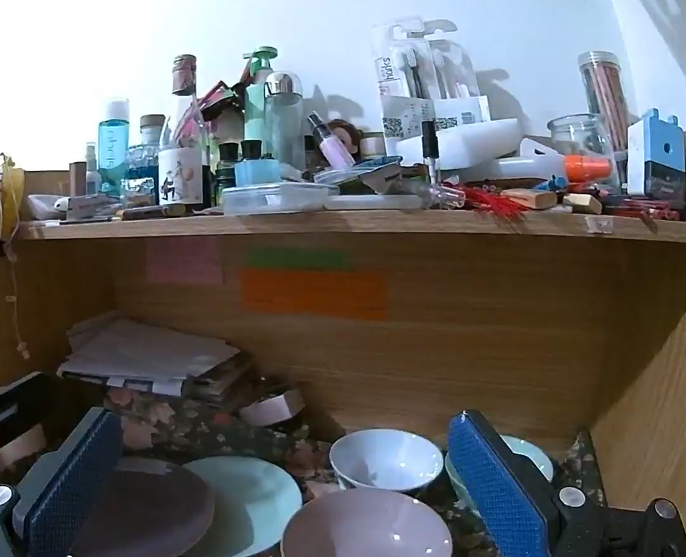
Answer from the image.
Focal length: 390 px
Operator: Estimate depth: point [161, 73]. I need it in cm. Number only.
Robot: 53.8
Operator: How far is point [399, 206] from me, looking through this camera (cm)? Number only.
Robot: 26.8
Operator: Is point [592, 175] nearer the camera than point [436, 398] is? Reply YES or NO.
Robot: YES
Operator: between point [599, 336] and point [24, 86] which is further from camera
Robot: point [24, 86]
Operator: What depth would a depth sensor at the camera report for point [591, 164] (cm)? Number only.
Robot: 25.5
